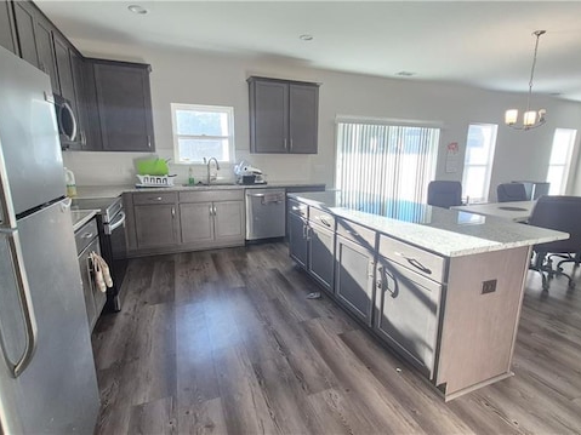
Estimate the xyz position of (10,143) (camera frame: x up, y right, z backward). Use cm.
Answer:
(22, -81, -94)

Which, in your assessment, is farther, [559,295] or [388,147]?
[388,147]

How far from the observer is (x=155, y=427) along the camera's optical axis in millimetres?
1551

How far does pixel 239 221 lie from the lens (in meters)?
4.24

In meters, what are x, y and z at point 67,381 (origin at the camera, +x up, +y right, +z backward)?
(-0.61, -0.83, -1.20)

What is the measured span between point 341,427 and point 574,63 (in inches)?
213

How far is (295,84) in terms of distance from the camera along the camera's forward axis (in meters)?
4.38

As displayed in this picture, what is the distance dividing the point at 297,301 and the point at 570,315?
231 cm

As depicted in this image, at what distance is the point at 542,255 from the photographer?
10.9 feet

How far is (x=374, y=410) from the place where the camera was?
1.61m

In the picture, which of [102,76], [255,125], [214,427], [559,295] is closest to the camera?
[214,427]

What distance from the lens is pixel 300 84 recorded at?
14.5 feet

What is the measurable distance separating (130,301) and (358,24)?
3.38 meters

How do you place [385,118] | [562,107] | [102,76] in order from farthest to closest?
[562,107], [385,118], [102,76]

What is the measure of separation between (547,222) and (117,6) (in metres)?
4.53

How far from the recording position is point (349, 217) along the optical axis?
7.41 ft

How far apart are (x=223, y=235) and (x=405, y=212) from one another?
260cm

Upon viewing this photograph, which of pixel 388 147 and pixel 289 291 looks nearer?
pixel 289 291

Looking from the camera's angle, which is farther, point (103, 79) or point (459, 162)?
point (459, 162)

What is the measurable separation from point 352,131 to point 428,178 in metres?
2.02

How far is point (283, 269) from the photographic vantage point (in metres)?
3.51

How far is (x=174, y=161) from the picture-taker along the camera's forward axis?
4335 mm

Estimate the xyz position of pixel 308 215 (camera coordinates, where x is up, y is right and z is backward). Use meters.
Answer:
(0.02, 0.19, -3.00)
